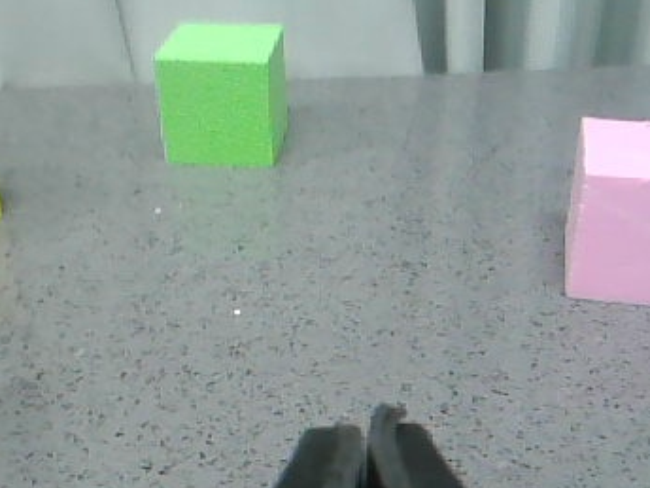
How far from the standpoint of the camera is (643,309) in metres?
0.385

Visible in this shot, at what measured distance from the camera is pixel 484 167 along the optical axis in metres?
0.508

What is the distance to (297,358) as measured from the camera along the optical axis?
1.184 ft

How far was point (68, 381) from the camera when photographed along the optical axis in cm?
35.3

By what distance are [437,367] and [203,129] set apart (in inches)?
8.47

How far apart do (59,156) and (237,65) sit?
4.75 inches

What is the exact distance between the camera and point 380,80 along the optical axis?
628 mm

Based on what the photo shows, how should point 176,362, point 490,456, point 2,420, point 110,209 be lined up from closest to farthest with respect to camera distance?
point 490,456 → point 2,420 → point 176,362 → point 110,209

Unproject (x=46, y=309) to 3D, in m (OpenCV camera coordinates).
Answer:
(-0.117, 0.028, 0.396)

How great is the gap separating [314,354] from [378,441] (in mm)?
253

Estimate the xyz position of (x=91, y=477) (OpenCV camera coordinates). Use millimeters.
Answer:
(-77, 77, 308)

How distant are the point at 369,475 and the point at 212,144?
0.412 meters

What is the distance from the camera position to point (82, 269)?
42.2 centimetres

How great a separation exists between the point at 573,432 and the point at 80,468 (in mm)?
169

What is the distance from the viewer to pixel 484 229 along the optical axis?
448mm

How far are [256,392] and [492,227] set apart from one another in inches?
6.43

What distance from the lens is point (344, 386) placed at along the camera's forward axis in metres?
0.345

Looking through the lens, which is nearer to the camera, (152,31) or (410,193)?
(410,193)

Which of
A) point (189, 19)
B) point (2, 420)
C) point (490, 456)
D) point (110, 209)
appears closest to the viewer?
point (490, 456)

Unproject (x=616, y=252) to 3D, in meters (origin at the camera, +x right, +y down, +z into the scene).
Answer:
(0.121, 0.004, 0.379)

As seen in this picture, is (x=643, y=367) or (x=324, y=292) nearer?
(x=643, y=367)

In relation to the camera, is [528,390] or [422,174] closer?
[528,390]

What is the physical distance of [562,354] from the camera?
360 mm
